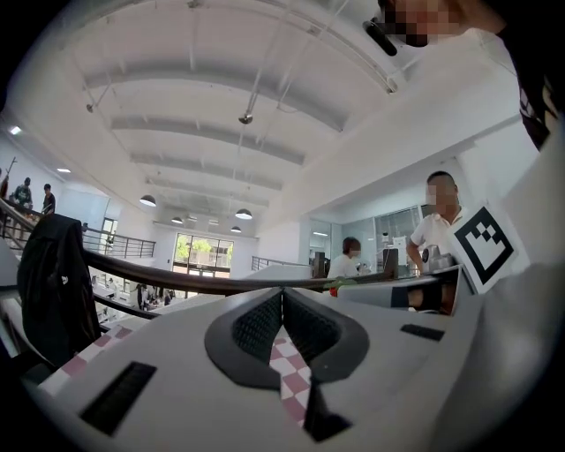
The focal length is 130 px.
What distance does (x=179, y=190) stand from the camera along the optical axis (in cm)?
458.0

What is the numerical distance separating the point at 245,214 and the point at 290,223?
1438 millimetres

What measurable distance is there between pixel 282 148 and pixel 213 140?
1744mm

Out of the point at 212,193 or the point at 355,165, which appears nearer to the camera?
the point at 355,165

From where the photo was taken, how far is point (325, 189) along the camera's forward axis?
251.9 cm

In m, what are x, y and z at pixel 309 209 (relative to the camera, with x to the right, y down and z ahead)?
(0.631, -0.337, 2.970)

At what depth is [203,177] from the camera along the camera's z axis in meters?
4.186

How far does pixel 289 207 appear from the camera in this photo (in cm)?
397.4

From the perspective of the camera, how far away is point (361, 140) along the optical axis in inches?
68.15

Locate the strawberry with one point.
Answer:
(335, 290)

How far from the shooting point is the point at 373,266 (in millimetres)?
2993

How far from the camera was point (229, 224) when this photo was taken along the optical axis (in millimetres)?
6551

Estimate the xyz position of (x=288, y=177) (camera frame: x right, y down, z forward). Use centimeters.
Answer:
(21.9, -155.0, 427.3)

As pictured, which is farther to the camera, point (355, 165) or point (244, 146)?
point (244, 146)

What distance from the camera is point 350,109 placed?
5.751 feet

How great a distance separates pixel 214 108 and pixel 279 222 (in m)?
3.629

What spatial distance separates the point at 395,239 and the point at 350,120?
2.844 metres

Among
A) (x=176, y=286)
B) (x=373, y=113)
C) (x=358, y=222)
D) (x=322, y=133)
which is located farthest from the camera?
(x=358, y=222)
